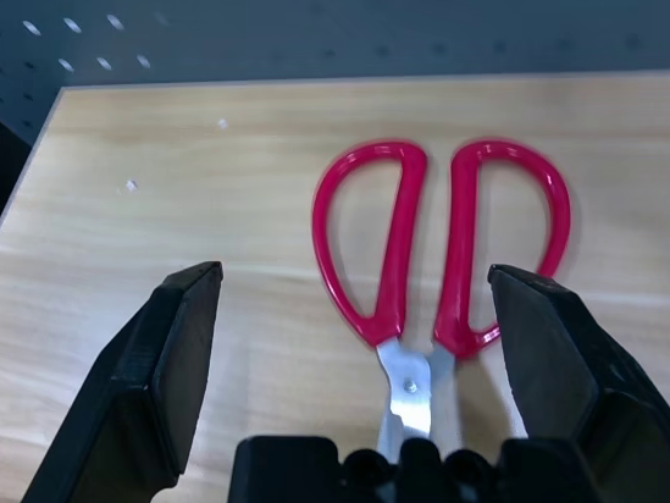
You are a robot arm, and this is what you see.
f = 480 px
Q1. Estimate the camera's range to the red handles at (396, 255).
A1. Approx. 176 mm

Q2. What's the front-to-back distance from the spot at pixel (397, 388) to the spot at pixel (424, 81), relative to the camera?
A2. Approx. 46 mm

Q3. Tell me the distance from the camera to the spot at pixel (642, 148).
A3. Approx. 178 mm

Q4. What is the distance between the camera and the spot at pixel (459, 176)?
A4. Approx. 184 mm

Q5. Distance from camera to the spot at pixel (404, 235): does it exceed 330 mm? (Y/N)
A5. N

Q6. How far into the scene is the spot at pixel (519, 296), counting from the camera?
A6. Approx. 113 mm

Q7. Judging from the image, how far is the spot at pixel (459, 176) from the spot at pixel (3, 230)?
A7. Approx. 217 mm

